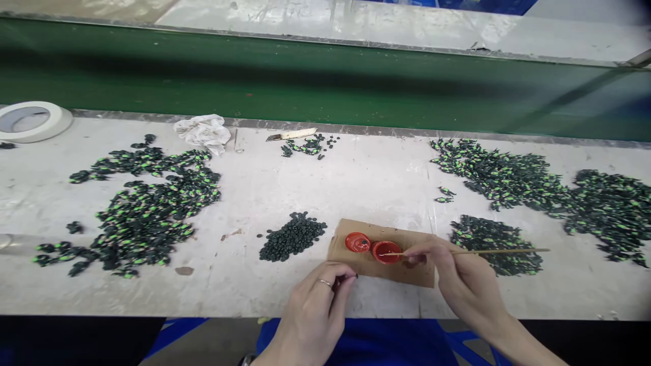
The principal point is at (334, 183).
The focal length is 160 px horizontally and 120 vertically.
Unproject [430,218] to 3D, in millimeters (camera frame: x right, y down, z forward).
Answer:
(170, 83, 279)

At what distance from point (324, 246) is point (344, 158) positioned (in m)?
0.213

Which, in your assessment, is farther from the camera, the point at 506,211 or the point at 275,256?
the point at 506,211

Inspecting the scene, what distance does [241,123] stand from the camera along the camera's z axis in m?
0.332

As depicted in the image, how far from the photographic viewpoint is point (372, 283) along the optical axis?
0.769 feet

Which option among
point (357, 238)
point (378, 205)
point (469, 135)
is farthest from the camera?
point (469, 135)

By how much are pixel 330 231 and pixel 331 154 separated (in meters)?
0.192

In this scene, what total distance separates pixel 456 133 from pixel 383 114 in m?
0.176

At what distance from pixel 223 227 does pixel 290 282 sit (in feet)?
0.499

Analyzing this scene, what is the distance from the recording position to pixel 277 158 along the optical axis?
30.7 centimetres

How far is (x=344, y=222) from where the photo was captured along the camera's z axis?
0.268m

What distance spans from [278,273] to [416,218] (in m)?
0.250

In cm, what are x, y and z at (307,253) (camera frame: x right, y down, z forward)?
(-4.2, 14.5, 24.6)

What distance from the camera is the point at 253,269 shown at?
234 mm

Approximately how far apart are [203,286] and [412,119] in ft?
1.849

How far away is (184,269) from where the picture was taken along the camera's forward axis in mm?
232

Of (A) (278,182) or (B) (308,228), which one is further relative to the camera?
(A) (278,182)

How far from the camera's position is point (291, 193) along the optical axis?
28.2cm

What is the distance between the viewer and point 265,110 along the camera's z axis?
353 millimetres

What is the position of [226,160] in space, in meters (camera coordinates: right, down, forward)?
(-0.205, -0.056, 0.298)

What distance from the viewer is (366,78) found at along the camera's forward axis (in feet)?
1.308

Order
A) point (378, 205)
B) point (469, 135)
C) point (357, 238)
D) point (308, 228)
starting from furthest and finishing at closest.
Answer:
point (469, 135)
point (378, 205)
point (308, 228)
point (357, 238)

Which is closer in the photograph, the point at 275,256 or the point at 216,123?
the point at 275,256
